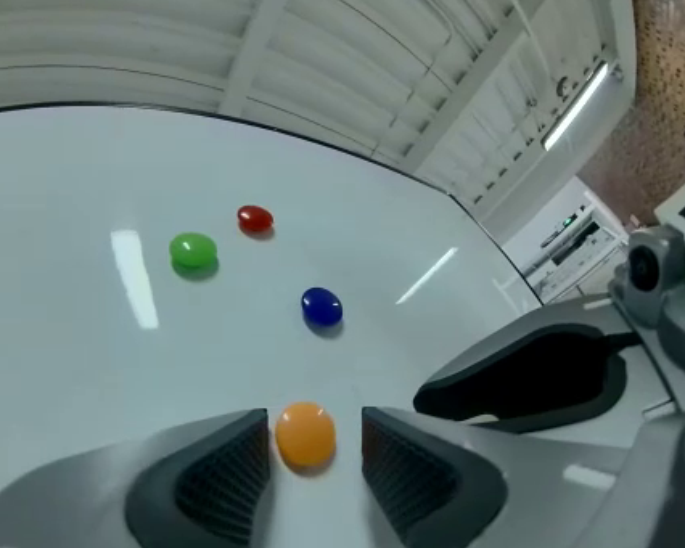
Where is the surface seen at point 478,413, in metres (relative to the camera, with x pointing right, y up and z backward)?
(0.066, -0.065, -0.100)

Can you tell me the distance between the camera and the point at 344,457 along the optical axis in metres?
0.102

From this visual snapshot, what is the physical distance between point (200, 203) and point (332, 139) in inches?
66.50

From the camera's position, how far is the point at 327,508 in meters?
0.081

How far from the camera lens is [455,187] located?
2.601 m

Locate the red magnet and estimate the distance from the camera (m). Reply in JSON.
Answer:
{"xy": [254, 219], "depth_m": 0.172}

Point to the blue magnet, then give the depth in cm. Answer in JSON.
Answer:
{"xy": [319, 307], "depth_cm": 14.4}

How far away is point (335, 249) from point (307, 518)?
185 millimetres

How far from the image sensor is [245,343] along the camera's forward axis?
116 mm

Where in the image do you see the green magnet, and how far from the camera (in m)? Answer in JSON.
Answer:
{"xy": [193, 253], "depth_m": 0.124}

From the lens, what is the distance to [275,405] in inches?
4.07

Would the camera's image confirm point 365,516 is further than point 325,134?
No

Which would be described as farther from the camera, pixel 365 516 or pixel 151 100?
pixel 151 100

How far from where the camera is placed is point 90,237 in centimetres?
10.2

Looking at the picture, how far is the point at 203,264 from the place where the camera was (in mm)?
129

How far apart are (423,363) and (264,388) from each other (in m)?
0.119

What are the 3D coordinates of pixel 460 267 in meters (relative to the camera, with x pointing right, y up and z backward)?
(0.169, 0.011, -0.340)

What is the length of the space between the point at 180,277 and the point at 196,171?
5.01 inches

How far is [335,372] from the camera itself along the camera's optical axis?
0.133 metres

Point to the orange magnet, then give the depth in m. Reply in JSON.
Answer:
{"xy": [306, 437], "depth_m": 0.103}
